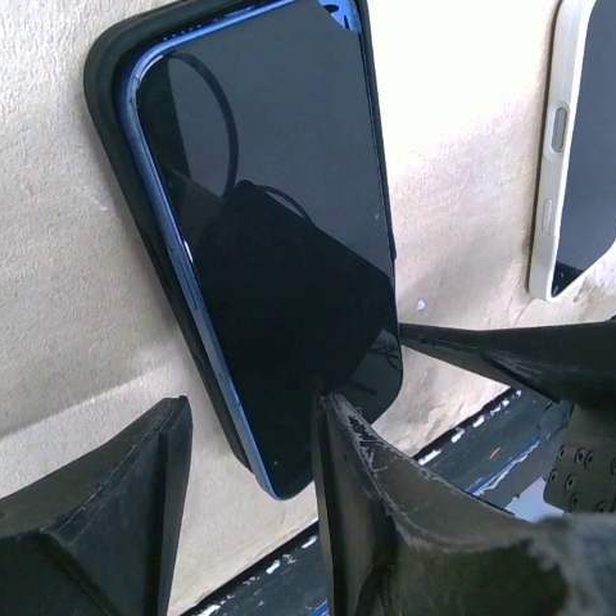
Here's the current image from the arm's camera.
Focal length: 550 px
**Which way, left or right, should the black case at (x=108, y=116) be pushed, as seen from the camera, to bring it to the middle of the picture?
[a] right
[b] left**
a

**Would the right arm have the shorter reach to the black case at (x=108, y=116), if arms stood at the photo's left and right edges?
[a] no
[b] yes**
a

